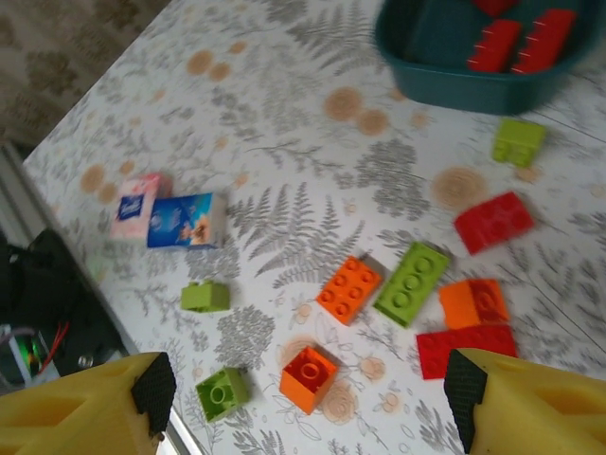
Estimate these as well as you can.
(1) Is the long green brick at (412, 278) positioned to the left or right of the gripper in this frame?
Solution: right
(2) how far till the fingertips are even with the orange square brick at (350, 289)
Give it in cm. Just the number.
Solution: 17
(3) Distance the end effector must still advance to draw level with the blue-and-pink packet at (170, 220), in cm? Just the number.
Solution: 27
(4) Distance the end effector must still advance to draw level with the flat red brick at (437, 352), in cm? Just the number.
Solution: 13
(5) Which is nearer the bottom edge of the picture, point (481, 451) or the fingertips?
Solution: point (481, 451)
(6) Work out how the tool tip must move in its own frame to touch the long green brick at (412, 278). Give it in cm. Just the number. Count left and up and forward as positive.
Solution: (-8, -9, 18)
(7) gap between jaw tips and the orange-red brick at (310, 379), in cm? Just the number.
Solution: 20
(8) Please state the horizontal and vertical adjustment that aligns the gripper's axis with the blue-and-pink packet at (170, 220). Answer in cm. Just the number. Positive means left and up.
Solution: (13, -8)
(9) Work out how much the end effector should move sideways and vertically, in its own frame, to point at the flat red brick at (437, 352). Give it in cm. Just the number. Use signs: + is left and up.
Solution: (-9, -12)
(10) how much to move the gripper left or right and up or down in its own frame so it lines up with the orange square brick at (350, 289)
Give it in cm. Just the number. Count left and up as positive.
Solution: (-4, -9)
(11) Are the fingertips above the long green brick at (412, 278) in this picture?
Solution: no
